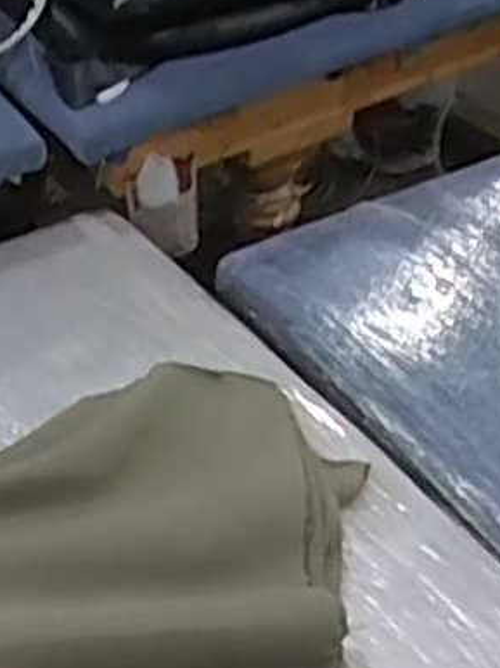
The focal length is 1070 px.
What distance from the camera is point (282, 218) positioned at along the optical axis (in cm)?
153.7

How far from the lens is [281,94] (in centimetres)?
137.6

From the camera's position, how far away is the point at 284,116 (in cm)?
140.0

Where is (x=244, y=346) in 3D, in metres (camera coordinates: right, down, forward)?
(-0.006, 0.013, 1.098)

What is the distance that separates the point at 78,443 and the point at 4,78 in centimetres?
56.0

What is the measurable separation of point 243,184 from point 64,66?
0.34 meters

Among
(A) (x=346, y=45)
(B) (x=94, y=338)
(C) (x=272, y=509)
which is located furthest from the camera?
(A) (x=346, y=45)

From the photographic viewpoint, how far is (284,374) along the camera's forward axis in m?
1.06

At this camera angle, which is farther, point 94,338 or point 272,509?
point 94,338

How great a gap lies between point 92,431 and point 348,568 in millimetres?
241

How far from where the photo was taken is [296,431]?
98.3 cm

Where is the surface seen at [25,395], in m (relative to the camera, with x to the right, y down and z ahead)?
(-0.220, 0.060, 1.029)

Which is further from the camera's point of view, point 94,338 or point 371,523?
point 94,338

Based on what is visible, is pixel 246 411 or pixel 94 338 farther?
pixel 94 338

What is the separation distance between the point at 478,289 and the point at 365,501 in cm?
32.3

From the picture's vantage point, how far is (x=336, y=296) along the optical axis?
1144 millimetres

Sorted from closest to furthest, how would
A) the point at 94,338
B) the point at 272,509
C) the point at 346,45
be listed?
the point at 272,509 < the point at 94,338 < the point at 346,45

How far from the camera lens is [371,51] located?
144.1 cm

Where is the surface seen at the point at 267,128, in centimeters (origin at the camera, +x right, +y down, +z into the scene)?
(2.0, -26.2, 139.5)

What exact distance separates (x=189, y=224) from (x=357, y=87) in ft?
0.91

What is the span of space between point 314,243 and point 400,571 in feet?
1.45

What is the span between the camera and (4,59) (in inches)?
49.91

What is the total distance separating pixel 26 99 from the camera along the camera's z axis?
123.0 cm
